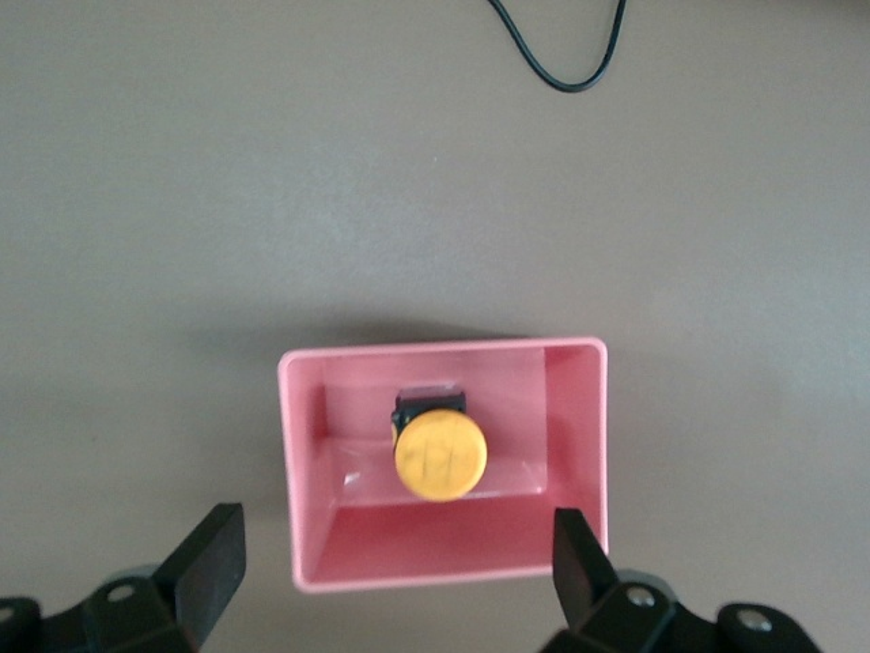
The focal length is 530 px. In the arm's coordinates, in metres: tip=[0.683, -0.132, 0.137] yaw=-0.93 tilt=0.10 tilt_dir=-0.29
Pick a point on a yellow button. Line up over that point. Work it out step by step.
Yellow button: at (441, 453)
Going straight down, the gripper lands at: (400, 463)
Gap right in the picture ≈ 0.017 m
Gap up in the picture ≈ 0.004 m
Picture right, in the arm's axes = (cos(yaw), sin(yaw)) = (cos(-0.93), sin(-0.93)) = (0.598, -0.802)
Picture up, in the arm's axes = (-sin(yaw), cos(yaw)) = (0.802, 0.598)
Move = gap right * picture right + gap up * picture up = 0.017 * (0.598, -0.802) + 0.004 * (0.802, 0.598) = (0.013, -0.011) m
Target = tip + move = (0.683, -0.132) + (0.013, -0.011) = (0.696, -0.143) m
Distance to move = sqrt(0.013^2 + (-0.011)^2) = 0.017 m
Lined up before the move (within 0.02 m)? 0.017 < 0.02, so yes
